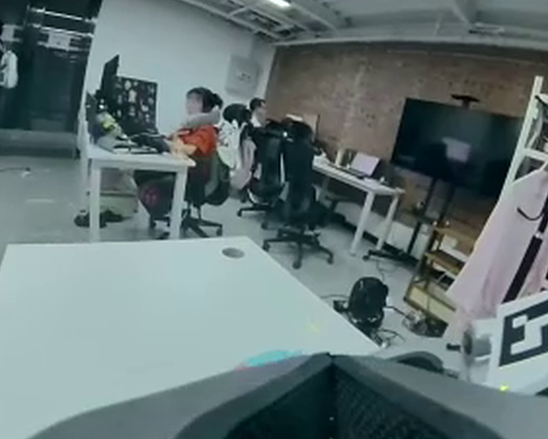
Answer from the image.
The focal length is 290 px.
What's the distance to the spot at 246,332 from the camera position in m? 0.51
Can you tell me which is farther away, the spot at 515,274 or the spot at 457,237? spot at 457,237
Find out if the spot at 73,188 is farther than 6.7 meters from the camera no
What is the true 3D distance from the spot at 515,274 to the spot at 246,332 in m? 1.21
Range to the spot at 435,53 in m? 2.79
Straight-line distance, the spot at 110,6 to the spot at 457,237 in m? 5.34
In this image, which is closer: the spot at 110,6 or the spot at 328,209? spot at 328,209
